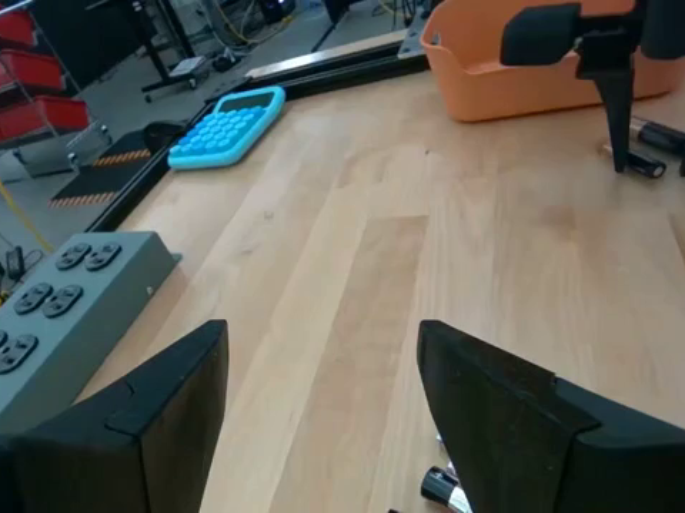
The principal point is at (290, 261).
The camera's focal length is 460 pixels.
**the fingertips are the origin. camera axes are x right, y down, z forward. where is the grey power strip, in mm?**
(-212, 28, 248)

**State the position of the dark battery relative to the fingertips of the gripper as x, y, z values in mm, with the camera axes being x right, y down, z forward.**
(218, -82, 184)

